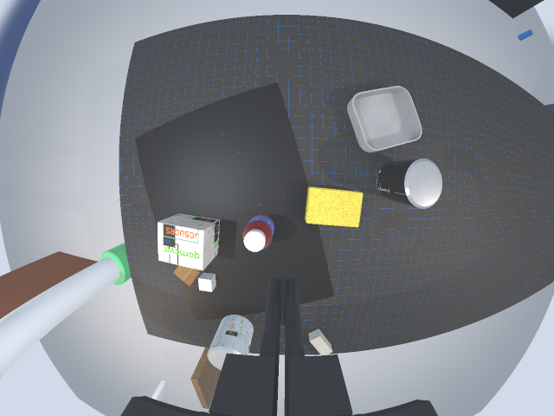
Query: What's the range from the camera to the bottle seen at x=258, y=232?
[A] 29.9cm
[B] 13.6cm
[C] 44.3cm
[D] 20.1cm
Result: A
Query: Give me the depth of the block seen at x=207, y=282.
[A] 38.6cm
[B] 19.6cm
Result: A
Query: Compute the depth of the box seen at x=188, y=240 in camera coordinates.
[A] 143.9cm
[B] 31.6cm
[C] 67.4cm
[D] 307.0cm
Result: B
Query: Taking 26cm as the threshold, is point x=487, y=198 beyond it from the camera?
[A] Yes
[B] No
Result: A
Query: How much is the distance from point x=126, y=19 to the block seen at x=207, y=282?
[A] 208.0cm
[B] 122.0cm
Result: A
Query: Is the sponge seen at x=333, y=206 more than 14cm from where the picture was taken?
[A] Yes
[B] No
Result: A
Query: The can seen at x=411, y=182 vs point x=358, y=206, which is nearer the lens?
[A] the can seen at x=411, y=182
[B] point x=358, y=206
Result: A
